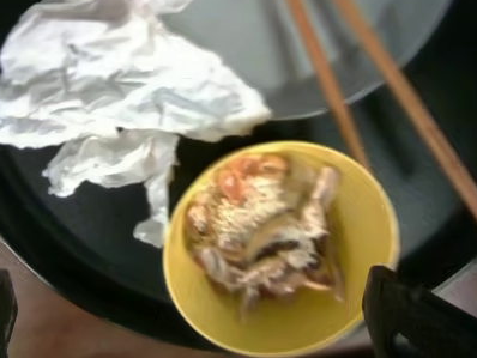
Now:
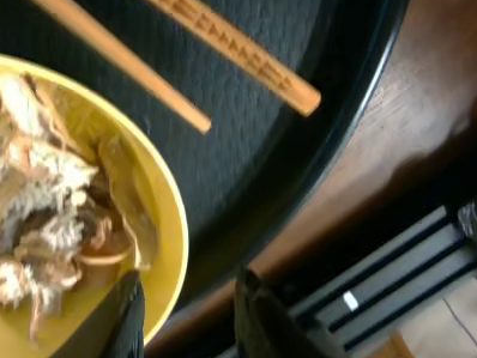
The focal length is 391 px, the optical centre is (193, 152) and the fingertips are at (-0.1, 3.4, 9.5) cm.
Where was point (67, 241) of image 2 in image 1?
[298, 265]
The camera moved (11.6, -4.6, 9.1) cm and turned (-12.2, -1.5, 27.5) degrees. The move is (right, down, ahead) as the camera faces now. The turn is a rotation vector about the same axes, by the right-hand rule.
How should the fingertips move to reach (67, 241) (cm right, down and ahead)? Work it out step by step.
In image 1: (298, 265)
Lens distortion: small
Without the rotation = (298, 265) rotated by (12.2, 1.5, -27.5) degrees = (327, 121)
Parallax in x = 327 - 67 = 260 px
Pixels from centre = 327 - 193 = 134 px
Depth = (focal length × move right - pixels from centre × move ahead) / parallax = (391 × 11.6 - 134 × 9.1) / 260 = (4535.6 - 1219.4) / 260 = 3316.2 / 260 = 12.8 cm
Right of the camera = (x - centre x) × depth / focal length = (67 - 193) × 12.8 / 391 = -4.1 cm
Down from the camera = (y - centre y) × depth / focal length = (241 - 152) × 12.8 / 391 = 2.9 cm
From the fingertips = (right, down, depth) - fingertips = (-4.1, 2.9, 12.8) - (-0.1, 3.4, 9.5) = (-4.0, -0.5, 3.3) cm
Would closing now pinch that exact spot? no
